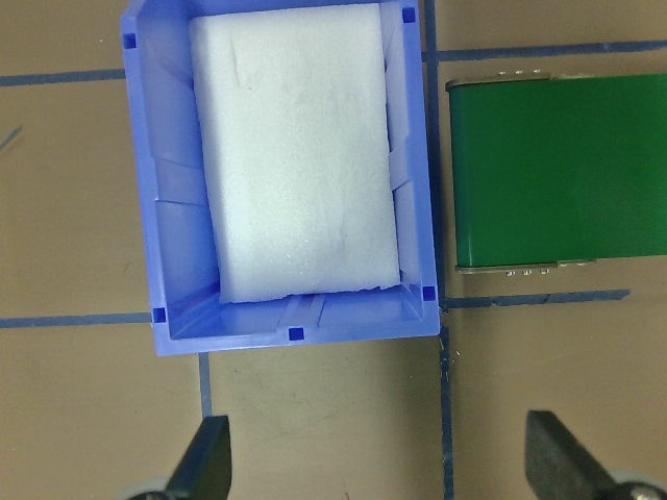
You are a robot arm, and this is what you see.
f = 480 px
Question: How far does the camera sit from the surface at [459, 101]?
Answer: 0.395 metres.

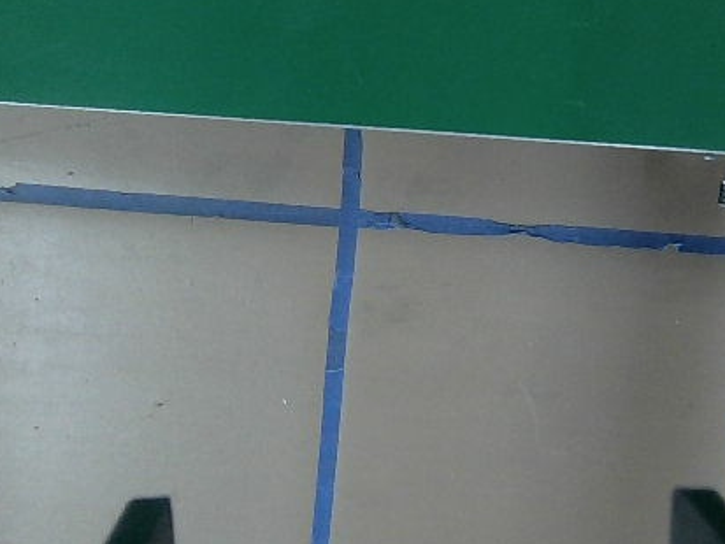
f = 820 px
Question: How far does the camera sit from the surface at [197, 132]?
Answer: 0.425 metres.

